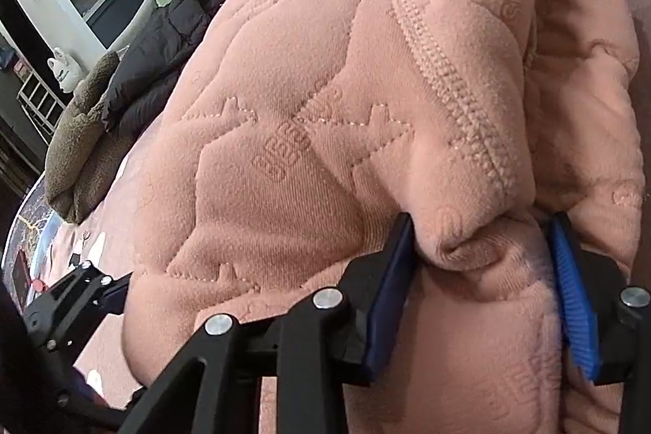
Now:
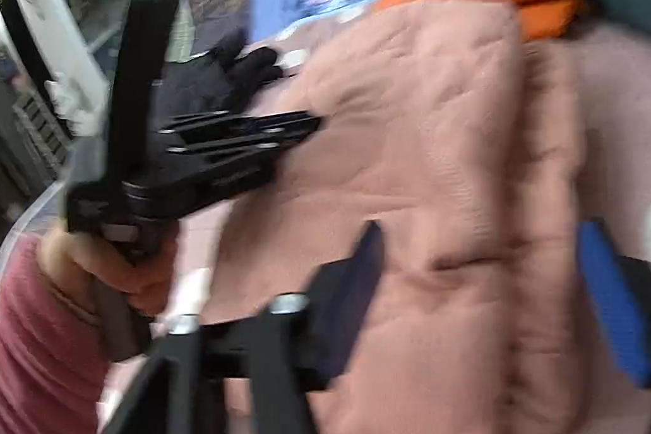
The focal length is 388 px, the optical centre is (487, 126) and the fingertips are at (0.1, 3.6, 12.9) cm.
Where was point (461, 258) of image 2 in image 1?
[476, 219]
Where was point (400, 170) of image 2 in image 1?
[380, 76]
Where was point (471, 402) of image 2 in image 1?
[513, 420]
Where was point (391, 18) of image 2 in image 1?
out of view
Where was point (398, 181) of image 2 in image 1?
[379, 96]
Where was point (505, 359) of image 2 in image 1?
[559, 359]
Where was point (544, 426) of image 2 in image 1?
out of view
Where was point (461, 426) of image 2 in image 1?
out of view
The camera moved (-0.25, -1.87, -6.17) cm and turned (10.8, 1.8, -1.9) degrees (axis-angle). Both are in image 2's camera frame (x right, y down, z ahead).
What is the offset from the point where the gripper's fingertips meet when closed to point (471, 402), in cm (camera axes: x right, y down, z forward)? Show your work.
In image 1: (513, 420)
Lens distortion: large, but it has little effect on this depth
Corrected for the turn = (513, 420) rotated by (-10.8, -1.8, 1.9) degrees = (492, 556)
Disparity in y = 556 - 402 = 154 px
Pixels from centre = 556 - 126 = 430 px
Depth = (focal length * move down - pixels from centre * move ahead) / disparity = (388 * (-1.87) - 430 * (-6.17)) / 154 = (-725.56 - (-2653.1)) / 154 = 1927.54 / 154 = 12.5 cm
Right of the camera ≈ -0.6 cm
Down from the camera ≈ 10.9 cm
From the fingertips = (right, down, depth) - fingertips = (-0.6, 10.9, 12.5) - (0.1, 3.6, 12.9) = (-0.7, 7.3, -0.4) cm
Would closing now pinch that exact spot? no
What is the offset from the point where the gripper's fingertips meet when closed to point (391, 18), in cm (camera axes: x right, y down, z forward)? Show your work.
In image 1: out of view, so can't triangulate
Estimated depth ≈ 28.8 cm
Right of the camera ≈ -7.4 cm
Down from the camera ≈ -8.4 cm
From the fingertips = (right, down, depth) - fingertips = (-7.4, -8.4, 28.8) - (0.1, 3.6, 12.9) = (-7.5, -12.0, 15.9) cm
Would closing now pinch that exact spot? no
